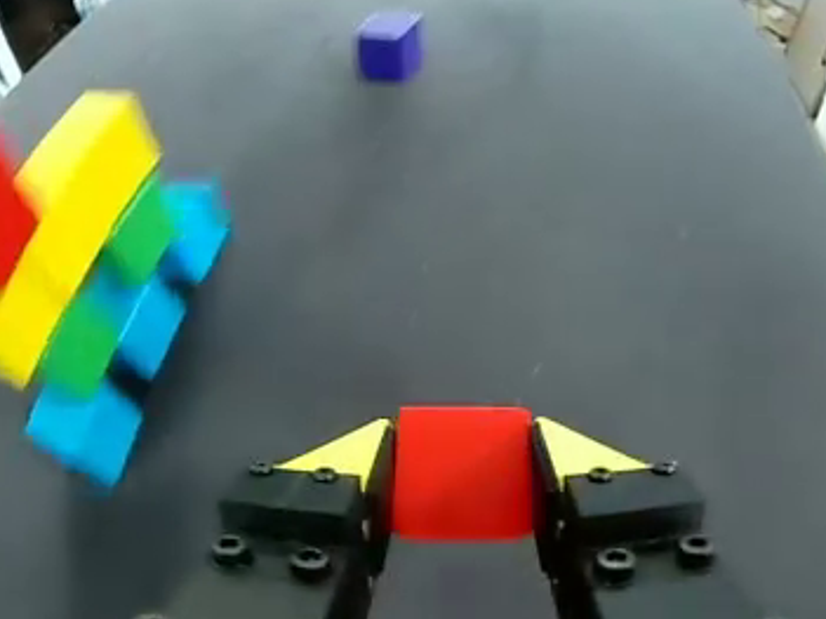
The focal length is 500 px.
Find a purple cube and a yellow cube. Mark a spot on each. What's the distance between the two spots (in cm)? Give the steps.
Purple cube: at (394, 34), depth ≈ 26.0 cm
Yellow cube: at (95, 158), depth ≈ 12.3 cm
Difference across the image ≈ 11.8 cm
Depth difference = 26.0 − 12.3 = 13.7 cm
Distance = √(difference across the image² + depth difference²) = √(11.8² + 13.7²) = 18.1 cm
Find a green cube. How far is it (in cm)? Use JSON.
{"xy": [142, 238], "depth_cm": 15.3}
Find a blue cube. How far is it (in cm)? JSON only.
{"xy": [90, 434], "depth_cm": 12.6}
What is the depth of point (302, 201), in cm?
22.6
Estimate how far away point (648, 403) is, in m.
0.167
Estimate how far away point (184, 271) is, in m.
0.185
